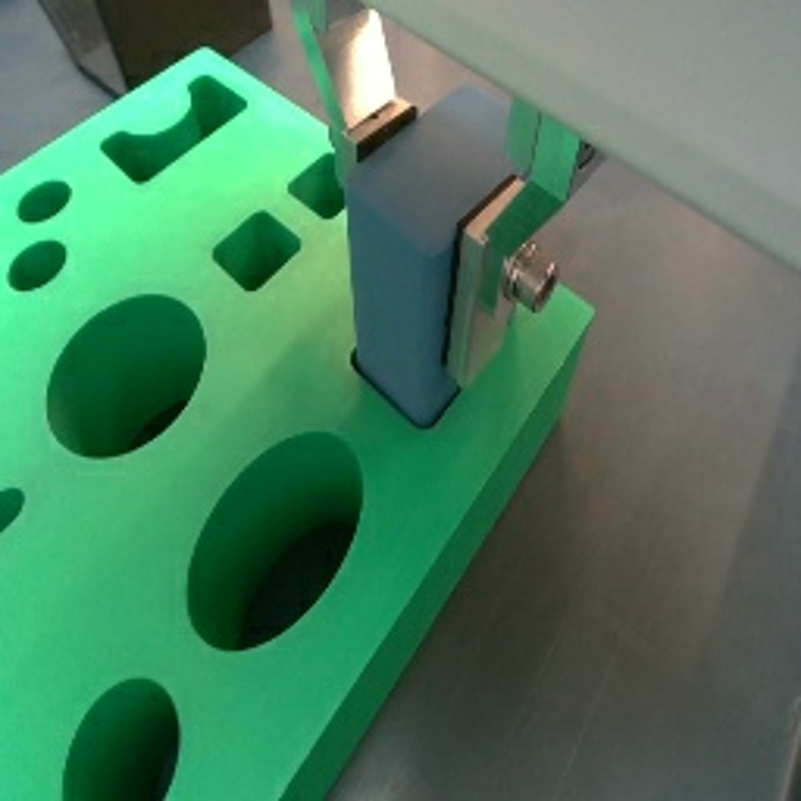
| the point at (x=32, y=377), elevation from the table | 4.9 cm. |
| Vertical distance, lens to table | 17.4 cm. |
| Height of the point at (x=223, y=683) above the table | 4.9 cm. |
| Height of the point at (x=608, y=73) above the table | 14.2 cm. |
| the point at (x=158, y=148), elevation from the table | 4.3 cm. |
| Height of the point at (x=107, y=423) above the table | 1.8 cm. |
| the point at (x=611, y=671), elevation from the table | 0.0 cm. |
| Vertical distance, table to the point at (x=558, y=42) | 14.2 cm. |
